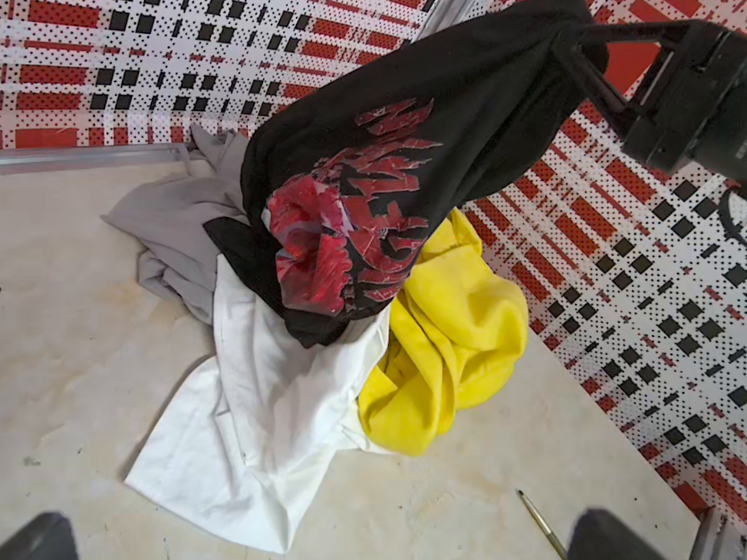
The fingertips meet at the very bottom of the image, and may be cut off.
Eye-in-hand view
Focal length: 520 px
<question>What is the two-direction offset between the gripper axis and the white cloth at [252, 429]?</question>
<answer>To line the gripper up with the white cloth at [252, 429] in its own frame, it should move 5.5 centimetres to the left and 24.7 centimetres down.</answer>
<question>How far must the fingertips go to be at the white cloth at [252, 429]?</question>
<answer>The distance separating the white cloth at [252, 429] from the fingertips is 37.4 centimetres.</answer>
